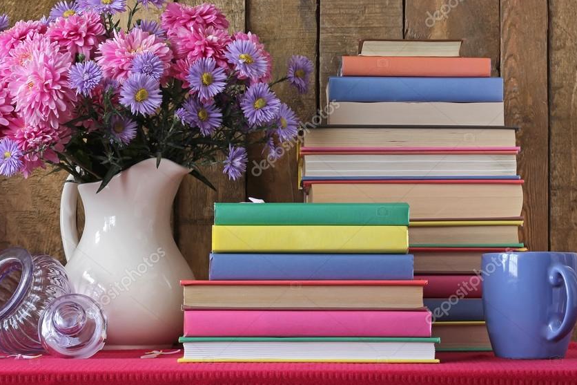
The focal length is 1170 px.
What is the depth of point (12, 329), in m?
1.217
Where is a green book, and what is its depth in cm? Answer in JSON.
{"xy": [310, 213], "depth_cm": 115.9}
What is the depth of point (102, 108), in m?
1.236
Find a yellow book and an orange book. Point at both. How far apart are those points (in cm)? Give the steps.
Yellow book: pixel (310, 238), depth ≈ 114.9 cm
Orange book: pixel (415, 66), depth ≈ 135.5 cm
Gap in the image plane ≈ 22.8 cm
Depth gap = 135.5 - 114.9 = 20.6 cm
Straight-line distance = √(gap in the image plane² + depth gap²) = √(22.8² + 20.6²) = 30.7 cm
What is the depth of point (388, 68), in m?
1.356
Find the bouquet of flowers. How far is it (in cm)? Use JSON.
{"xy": [117, 89], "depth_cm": 121.6}
